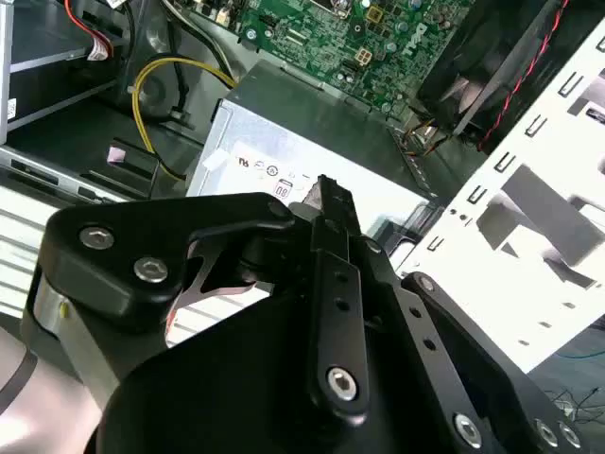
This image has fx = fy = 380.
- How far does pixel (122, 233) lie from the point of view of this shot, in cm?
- Around 8.1 cm
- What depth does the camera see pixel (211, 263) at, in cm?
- Around 10.4 cm
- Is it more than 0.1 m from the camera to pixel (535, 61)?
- Yes
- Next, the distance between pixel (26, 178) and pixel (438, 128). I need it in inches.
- Around 11.2 in
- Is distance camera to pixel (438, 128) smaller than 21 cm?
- No
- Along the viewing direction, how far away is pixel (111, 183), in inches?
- Around 8.9 in
